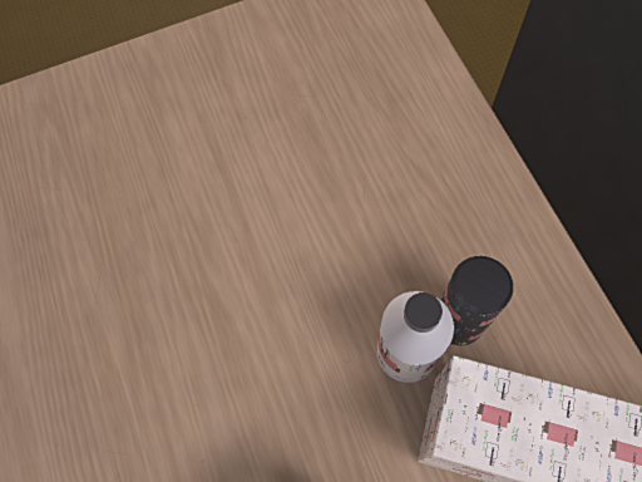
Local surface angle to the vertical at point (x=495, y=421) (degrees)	90
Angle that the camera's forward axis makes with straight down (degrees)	22
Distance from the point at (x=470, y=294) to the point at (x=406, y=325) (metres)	0.06
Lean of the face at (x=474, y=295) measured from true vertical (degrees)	90
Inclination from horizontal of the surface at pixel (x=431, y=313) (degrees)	0
